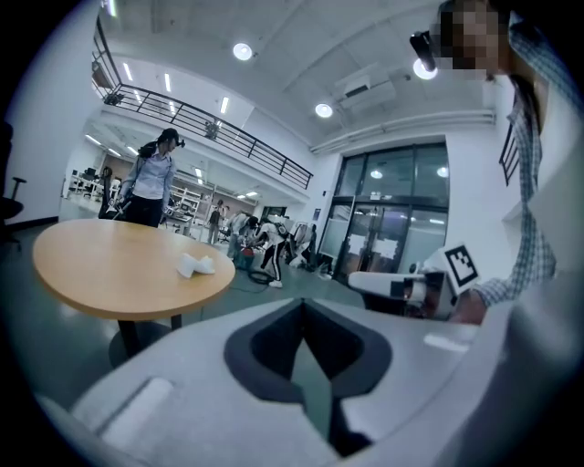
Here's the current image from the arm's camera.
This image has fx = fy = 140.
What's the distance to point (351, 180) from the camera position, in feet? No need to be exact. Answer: 13
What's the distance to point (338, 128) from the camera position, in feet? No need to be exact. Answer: 13
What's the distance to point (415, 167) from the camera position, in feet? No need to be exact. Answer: 8
